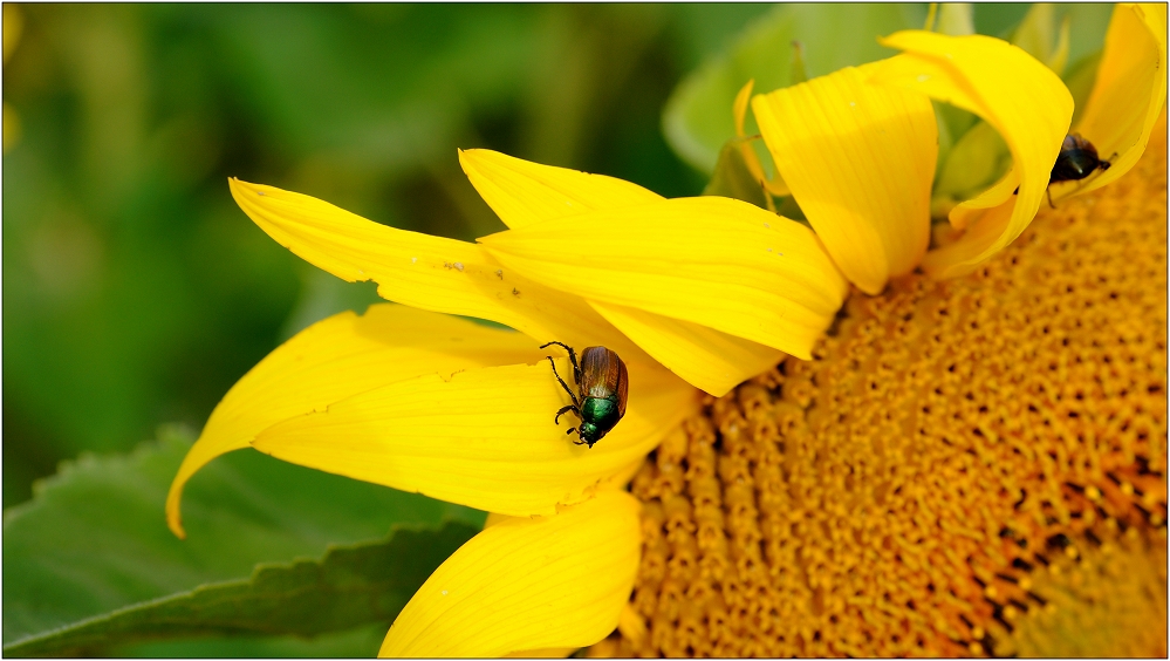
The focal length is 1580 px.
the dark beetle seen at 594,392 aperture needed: 0.7 centimetres.
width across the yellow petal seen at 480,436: 1.6 centimetres.
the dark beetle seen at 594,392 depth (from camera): 17.8 centimetres.
